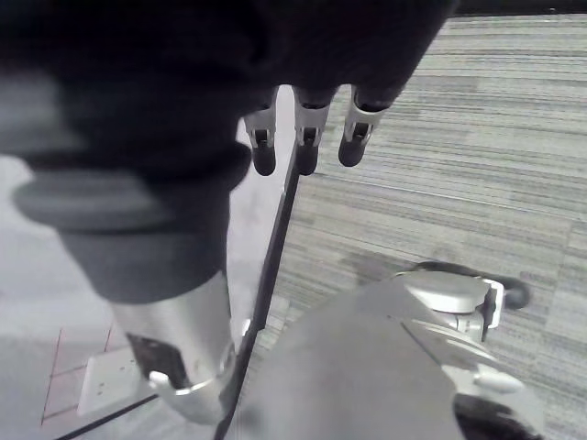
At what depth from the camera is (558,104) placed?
554mm

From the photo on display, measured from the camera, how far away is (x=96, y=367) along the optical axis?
381mm

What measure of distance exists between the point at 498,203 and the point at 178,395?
0.67 m

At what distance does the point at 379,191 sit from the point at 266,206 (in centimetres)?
27.0

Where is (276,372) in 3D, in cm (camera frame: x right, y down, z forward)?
(-0.5, 7.0, 13.6)

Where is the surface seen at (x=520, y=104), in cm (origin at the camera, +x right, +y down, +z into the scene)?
(49.6, -26.7, 58.1)

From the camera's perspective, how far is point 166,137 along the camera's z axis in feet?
0.15

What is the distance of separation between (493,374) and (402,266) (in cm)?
48.7

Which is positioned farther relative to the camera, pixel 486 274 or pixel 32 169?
pixel 486 274

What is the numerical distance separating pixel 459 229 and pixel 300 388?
0.56m

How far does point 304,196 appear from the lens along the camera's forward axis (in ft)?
2.39

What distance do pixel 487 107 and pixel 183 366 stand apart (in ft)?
2.52

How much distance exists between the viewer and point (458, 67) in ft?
2.11

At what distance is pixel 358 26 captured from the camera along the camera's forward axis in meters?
0.05

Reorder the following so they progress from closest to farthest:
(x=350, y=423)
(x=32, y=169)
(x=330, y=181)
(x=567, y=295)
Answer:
1. (x=32, y=169)
2. (x=350, y=423)
3. (x=567, y=295)
4. (x=330, y=181)

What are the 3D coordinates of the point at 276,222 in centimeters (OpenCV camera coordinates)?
(-2.4, -1.9, 68.9)

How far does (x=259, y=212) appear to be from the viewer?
636 millimetres

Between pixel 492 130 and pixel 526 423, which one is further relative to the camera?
pixel 492 130

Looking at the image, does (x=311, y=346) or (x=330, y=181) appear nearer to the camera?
(x=311, y=346)

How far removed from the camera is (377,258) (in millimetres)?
631

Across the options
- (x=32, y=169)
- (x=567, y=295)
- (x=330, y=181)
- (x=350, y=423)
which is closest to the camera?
(x=32, y=169)

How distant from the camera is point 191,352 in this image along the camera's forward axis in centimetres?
8.2
